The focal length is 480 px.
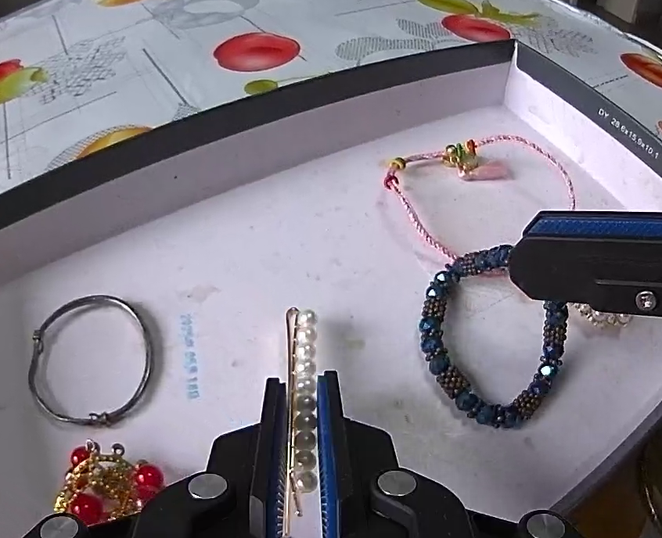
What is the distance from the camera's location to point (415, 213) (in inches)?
7.49

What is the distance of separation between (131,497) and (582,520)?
13.1cm

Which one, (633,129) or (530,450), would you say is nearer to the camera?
(530,450)

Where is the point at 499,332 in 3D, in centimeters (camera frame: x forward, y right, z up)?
(15.6, 5.7, -2.1)

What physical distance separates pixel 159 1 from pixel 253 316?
0.34m

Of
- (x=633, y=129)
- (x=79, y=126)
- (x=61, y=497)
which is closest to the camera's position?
(x=61, y=497)

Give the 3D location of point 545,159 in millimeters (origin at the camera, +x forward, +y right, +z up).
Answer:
(218, 107, 54)

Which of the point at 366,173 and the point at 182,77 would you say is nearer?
the point at 366,173

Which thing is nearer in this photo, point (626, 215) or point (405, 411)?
point (626, 215)

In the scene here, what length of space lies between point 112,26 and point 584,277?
0.38m

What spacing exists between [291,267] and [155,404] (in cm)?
6.7

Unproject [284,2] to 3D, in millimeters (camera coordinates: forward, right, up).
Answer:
(344, -35, 214)

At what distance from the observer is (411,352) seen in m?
0.15

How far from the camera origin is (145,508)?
6.8 cm

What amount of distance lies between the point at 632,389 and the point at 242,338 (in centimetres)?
13.7

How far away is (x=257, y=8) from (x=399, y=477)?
1.177 ft

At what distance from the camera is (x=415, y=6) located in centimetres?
34.3

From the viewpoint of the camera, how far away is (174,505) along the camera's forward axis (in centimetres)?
7.0

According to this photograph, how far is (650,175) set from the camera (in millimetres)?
181

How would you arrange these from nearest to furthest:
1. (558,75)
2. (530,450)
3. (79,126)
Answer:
1. (530,450)
2. (558,75)
3. (79,126)

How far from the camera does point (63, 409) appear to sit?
0.440ft

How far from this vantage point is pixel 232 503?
0.07 m

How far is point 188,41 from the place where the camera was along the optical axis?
29.9 centimetres
